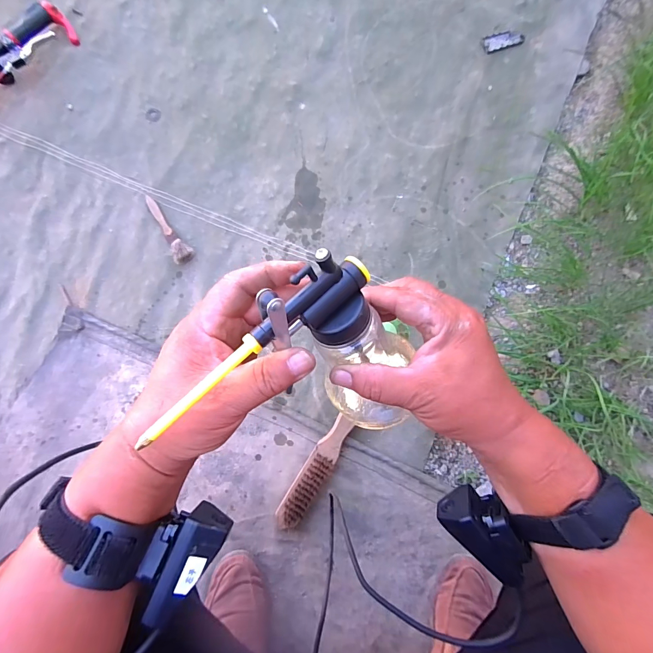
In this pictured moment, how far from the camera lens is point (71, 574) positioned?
0.204 metres

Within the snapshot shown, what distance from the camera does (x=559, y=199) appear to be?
675 mm

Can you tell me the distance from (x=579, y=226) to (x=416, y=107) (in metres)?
0.383

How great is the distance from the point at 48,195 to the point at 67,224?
2.83 inches

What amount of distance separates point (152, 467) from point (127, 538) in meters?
0.041

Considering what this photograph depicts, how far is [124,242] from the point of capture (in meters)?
0.684

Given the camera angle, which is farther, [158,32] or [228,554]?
[158,32]

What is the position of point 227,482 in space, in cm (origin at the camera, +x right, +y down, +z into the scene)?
(-17.1, 27.0, 61.9)

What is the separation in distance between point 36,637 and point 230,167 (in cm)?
69.8

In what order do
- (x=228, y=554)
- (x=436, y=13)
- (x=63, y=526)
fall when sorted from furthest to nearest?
(x=436, y=13), (x=228, y=554), (x=63, y=526)

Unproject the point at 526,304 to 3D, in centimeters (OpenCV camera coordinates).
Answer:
(36.0, -4.0, 64.3)

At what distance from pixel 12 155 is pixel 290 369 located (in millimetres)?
841

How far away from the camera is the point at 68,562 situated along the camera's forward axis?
204 millimetres

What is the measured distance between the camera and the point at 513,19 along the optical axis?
73.4 centimetres

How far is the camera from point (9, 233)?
68.0cm

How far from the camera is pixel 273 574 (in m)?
0.592

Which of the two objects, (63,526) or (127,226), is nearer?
(63,526)

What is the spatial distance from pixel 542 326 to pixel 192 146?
738 millimetres

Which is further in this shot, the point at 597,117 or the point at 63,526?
the point at 597,117

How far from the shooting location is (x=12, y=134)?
702 mm

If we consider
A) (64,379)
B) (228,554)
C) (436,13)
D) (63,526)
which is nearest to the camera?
(63,526)

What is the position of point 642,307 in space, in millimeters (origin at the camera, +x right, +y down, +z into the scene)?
(549, -33, 620)

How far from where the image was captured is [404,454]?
2.036 feet
